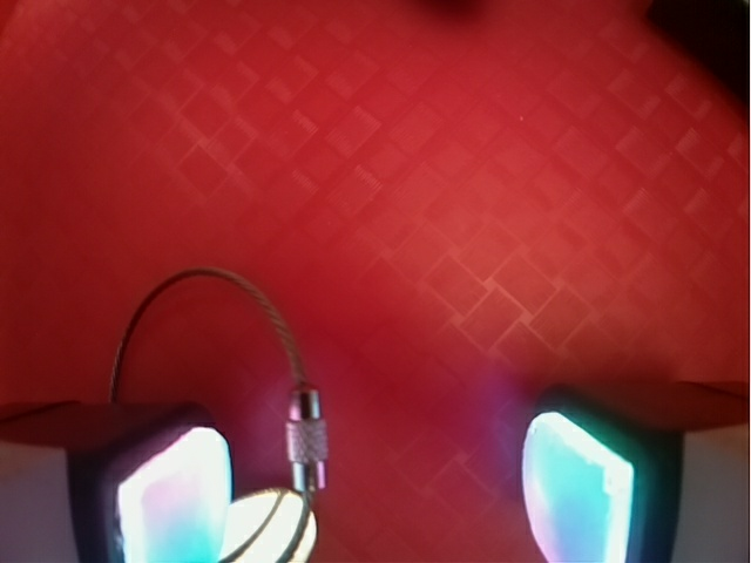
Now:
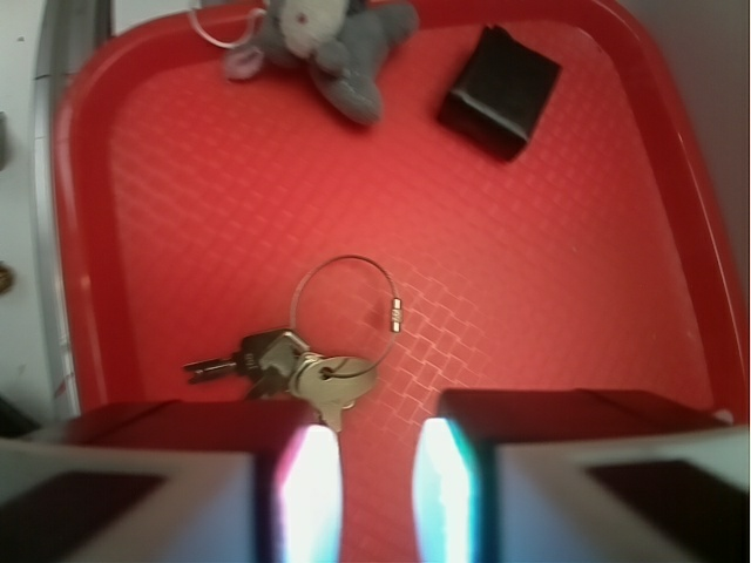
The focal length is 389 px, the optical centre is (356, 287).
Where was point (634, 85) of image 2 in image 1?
out of view
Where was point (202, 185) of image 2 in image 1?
[94, 106]
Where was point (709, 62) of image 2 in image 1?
out of view
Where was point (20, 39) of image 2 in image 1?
out of view
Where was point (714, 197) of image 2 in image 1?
out of view
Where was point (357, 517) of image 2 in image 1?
out of view
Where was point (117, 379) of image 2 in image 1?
out of view
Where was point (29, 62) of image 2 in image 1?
out of view
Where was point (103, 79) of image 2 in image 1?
out of view
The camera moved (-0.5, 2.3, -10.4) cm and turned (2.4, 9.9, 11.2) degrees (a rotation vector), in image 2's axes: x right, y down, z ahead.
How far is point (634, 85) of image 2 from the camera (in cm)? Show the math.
In image 1: out of view, so can't triangulate
Depth ≈ 19.2 cm
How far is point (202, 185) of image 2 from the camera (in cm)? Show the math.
In image 1: (94, 106)
Lens distortion: too large to triangulate
Depth ≈ 17.1 cm
